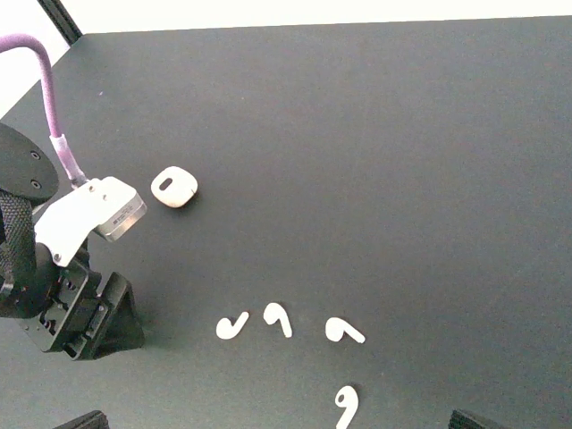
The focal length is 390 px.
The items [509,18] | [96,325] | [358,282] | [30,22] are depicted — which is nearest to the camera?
[96,325]

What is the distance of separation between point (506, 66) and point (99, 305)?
1.618 ft

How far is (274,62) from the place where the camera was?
565 millimetres

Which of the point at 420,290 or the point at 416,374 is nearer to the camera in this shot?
the point at 416,374

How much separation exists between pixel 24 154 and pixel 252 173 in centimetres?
26.1

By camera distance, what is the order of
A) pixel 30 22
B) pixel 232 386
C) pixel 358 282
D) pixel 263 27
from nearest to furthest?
pixel 232 386, pixel 358 282, pixel 263 27, pixel 30 22

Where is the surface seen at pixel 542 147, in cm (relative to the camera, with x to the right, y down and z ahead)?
(24.7, -6.4, 38.3)

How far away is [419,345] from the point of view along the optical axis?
0.302 metres

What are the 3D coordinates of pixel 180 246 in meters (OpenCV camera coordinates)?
(-0.112, 0.034, 0.409)

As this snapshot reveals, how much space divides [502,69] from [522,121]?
0.089 metres

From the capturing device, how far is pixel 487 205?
0.360 m

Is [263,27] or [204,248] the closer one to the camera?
[204,248]

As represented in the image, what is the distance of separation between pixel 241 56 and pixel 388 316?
0.453m

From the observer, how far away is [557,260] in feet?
1.045

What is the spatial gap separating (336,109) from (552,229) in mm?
260

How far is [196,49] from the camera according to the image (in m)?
0.638

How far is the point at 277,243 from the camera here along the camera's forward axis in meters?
0.384

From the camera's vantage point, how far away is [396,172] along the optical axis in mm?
403

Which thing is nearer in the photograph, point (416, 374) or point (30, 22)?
point (416, 374)

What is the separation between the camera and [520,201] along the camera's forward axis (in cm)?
35.5

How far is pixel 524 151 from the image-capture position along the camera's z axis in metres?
0.385

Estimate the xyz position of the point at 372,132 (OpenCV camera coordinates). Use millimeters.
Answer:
(97, -93, 443)

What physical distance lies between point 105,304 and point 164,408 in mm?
106
